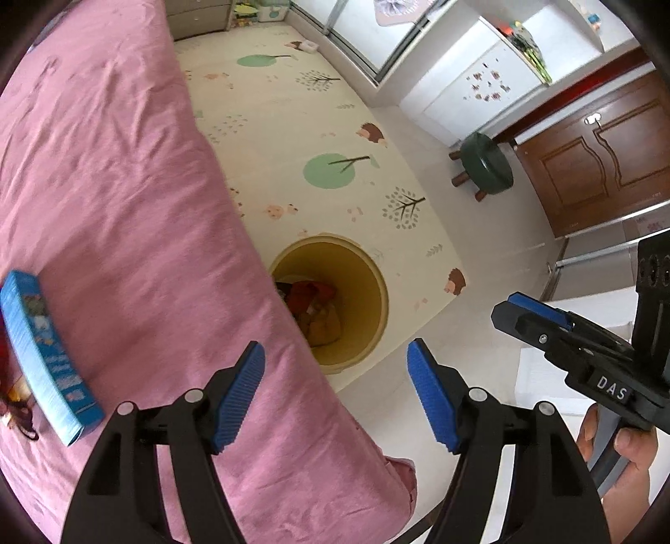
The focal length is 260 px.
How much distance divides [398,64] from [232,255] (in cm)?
111.3

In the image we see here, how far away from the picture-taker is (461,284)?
3.400ft

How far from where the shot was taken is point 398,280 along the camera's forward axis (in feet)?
3.003

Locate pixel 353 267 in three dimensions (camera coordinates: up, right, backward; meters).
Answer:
(0.030, 0.041, -0.615)

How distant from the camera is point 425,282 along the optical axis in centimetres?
96.1

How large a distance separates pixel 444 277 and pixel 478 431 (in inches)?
40.73

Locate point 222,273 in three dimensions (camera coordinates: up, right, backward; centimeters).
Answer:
(0.6, -10.8, -22.7)

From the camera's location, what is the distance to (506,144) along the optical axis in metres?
1.632

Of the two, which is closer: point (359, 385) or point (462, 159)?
point (359, 385)

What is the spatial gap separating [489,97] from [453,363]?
123.1cm

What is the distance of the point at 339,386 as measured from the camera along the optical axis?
76.6 centimetres

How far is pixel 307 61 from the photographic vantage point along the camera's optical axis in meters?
0.973

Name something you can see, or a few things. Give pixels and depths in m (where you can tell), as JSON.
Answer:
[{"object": "yellow bin", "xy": [369, 293], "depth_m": 0.618}, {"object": "blue box", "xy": [42, 356]}, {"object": "pink-covered bed", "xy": [126, 201], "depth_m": 0.190}, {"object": "brown wooden door", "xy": [599, 155]}, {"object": "play mat", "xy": [293, 138], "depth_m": 0.857}]

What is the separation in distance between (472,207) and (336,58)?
3.566 ft

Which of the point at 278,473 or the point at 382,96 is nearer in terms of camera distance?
the point at 278,473

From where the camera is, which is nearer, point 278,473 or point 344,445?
point 278,473

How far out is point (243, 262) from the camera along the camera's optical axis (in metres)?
0.244

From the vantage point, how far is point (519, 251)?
4.412 ft
